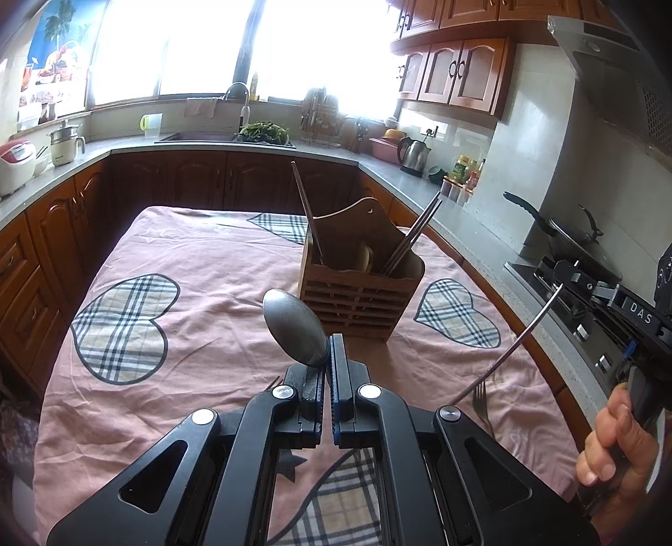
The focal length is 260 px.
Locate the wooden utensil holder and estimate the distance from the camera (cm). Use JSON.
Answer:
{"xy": [357, 298], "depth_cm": 31.7}

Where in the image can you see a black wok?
(571, 240)

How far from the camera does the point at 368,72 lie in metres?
1.59

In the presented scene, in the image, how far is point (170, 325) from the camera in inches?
11.68

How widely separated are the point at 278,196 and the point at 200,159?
0.48 metres

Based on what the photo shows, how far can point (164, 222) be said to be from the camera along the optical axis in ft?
1.65

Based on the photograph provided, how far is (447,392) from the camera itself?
1.004 feet

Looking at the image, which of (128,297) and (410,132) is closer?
(128,297)

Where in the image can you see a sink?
[198,137]

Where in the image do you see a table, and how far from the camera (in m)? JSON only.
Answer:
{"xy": [514, 399], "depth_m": 0.290}

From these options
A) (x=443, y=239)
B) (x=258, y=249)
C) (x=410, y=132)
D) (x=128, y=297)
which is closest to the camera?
(x=128, y=297)

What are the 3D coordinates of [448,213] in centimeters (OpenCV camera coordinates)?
(47.2, -23.2, 87.7)

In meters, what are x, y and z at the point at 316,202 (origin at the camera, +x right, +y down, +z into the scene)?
(-0.042, -0.418, 1.438)

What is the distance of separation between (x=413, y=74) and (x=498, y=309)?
4.902ft

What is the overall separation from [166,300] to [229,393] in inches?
7.07

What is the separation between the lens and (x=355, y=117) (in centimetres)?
156.6

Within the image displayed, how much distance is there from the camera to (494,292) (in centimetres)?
53.1

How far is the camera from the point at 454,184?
1094mm

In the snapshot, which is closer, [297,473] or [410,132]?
[297,473]

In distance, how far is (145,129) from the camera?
114.6 cm

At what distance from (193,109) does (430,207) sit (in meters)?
1.78

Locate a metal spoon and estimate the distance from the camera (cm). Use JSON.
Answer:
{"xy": [294, 328], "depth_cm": 9.2}
